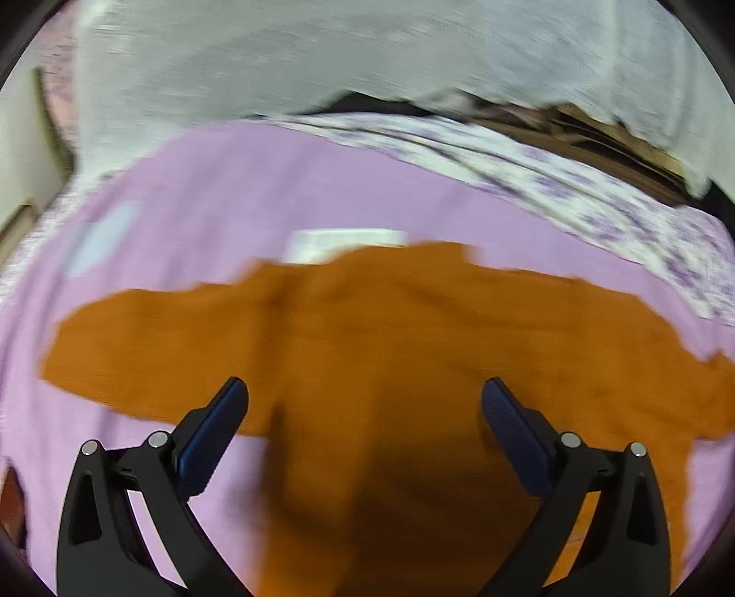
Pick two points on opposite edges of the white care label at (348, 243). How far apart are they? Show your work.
Physical size ~ 10.3 cm
Opposite edges: (286, 247), (406, 241)
Size in the image = sqrt((406 - 286)**2 + (247 - 241)**2) = 120 px
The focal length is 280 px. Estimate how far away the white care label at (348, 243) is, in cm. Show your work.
Distance from the camera = focal length * physical size / size in the image = 280 * 10.3 / 120 = 24.0 cm
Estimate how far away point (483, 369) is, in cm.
14.5
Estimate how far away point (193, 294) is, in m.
0.180
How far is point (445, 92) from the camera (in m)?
0.425
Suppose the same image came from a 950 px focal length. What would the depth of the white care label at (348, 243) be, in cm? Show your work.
Distance from the camera = focal length * physical size / size in the image = 950 * 10.3 / 120 = 81.5 cm
